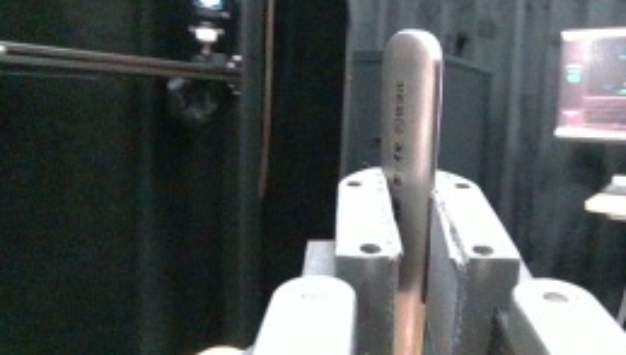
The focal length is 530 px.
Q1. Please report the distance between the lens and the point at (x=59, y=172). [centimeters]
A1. 128 cm or so.

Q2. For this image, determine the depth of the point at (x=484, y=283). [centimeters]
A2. Estimated at 7 cm.

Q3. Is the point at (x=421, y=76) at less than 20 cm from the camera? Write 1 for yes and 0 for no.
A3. 1

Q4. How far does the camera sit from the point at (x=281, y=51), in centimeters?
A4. Maybe 158 cm.

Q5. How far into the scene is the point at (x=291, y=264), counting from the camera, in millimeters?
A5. The depth is 1644 mm.

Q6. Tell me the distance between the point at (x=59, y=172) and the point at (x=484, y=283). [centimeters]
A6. approx 136 cm

